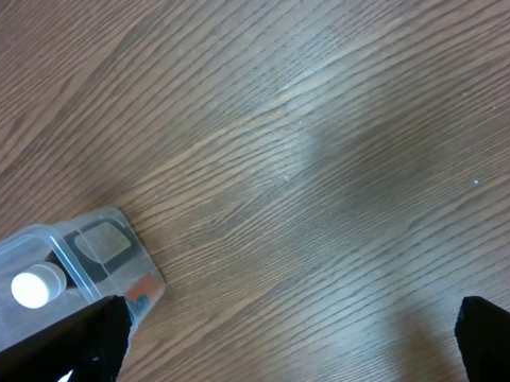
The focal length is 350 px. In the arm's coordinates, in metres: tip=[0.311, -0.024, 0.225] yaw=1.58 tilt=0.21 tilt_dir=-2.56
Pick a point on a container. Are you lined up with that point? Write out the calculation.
Container: pixel (68, 263)
Where the gripper would land: (318, 165)
Error right in the image ≈ -0.190 m
Error up in the image ≈ -0.066 m
Image right, in the arm's axes = (cos(yaw), sin(yaw)) = (cos(1.58), sin(1.58)) = (-0.009, 1.000)
Image up, in the arm's axes = (-sin(yaw), cos(yaw)) = (-1.000, -0.009)
Move = error right * image right + error up * image up = -0.190 * (-0.009, 1.000) + (-0.066) * (-1.000, -0.009) = (0.068, -0.189) m
New position = tip + move = (0.311, -0.024) + (0.068, -0.189) = (0.379, -0.213) m
Length of the move = sqrt(0.068^2 + (-0.189)^2) = 0.201 m
Lined up (within 0.02 m)? 0.201 >= 0.02, so no
